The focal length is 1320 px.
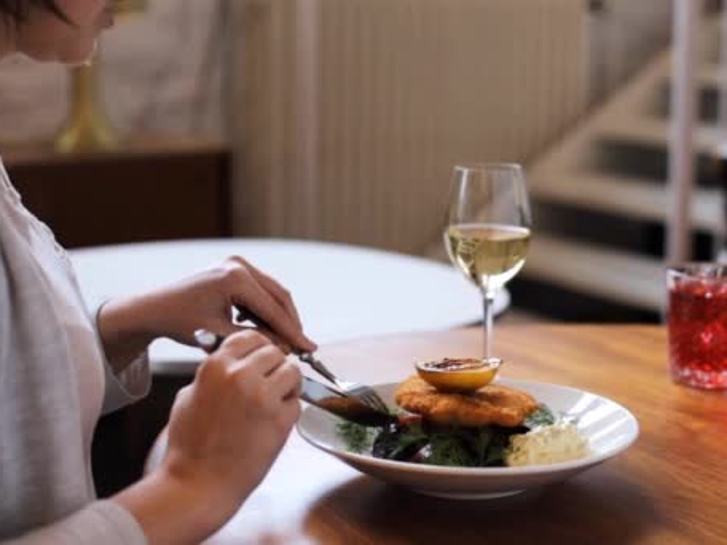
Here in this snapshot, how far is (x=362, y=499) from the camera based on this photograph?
97 centimetres

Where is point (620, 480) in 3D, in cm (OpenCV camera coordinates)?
(20, 16, 100)

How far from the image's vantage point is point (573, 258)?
4542mm

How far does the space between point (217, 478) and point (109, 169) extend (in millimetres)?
2847

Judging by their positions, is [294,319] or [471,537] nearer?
[471,537]

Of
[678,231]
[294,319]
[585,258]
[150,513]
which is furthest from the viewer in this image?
[585,258]

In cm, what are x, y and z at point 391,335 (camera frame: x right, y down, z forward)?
(3, 7, 148)

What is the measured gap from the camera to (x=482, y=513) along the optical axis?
929mm

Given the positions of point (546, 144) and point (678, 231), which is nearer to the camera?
point (678, 231)

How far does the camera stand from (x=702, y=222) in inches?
165

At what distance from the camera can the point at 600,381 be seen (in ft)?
4.22

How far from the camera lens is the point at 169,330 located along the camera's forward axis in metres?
1.17

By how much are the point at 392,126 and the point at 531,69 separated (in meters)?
0.63

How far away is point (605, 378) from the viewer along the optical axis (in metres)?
1.30

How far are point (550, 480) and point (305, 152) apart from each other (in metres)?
3.25

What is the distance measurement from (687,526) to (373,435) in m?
0.25

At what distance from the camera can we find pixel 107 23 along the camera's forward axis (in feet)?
3.17

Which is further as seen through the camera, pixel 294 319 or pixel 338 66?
pixel 338 66

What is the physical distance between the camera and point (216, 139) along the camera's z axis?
402 cm

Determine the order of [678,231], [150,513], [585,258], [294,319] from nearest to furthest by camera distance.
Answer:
[150,513] → [294,319] → [678,231] → [585,258]

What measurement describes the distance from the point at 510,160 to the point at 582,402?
366cm

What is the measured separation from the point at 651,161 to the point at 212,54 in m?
1.82

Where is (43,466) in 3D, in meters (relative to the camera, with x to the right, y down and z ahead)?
(-0.19, 0.12, 0.80)
